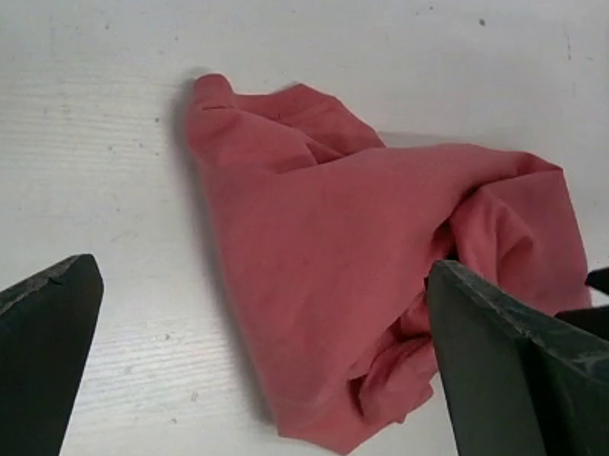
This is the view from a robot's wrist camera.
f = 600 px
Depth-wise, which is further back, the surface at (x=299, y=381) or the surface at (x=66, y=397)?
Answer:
The surface at (x=299, y=381).
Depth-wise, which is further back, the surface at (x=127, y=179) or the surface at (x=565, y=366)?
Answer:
The surface at (x=127, y=179).
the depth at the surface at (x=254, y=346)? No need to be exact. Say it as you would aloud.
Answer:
Thirty-nine centimetres.
